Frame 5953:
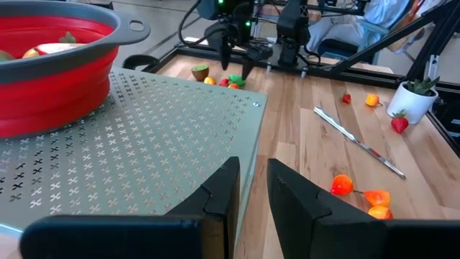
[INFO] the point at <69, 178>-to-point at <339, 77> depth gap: 53.3 centimeters
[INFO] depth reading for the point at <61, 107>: 20.0 centimeters
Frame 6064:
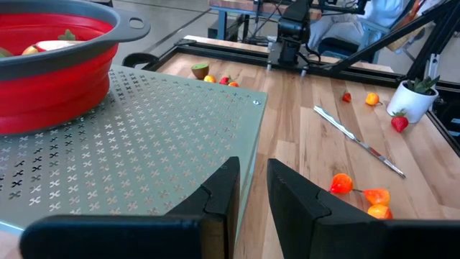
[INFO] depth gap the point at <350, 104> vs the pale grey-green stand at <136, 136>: 37.9 centimeters
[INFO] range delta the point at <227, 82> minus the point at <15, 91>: 43.2 centimeters
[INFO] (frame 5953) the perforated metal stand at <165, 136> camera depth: 22.3 centimeters
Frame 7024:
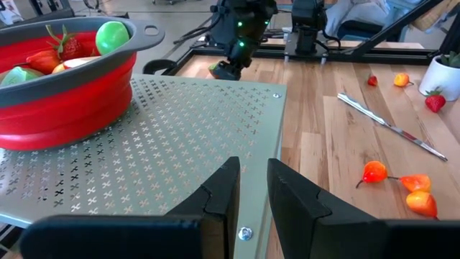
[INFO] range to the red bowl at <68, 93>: 17.6 centimeters
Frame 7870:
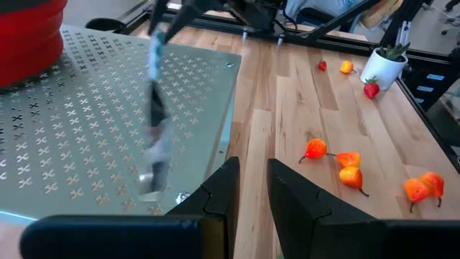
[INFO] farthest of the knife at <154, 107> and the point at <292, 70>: the point at <292, 70>
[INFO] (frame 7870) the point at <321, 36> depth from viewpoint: 69.2 centimeters
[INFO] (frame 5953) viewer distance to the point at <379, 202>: 34.1 centimeters
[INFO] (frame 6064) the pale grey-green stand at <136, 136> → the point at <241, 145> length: 9.8 centimeters
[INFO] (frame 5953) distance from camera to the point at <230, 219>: 6.5 centimeters
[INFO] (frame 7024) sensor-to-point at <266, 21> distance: 45.2 centimeters
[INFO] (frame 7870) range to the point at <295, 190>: 7.3 centimeters
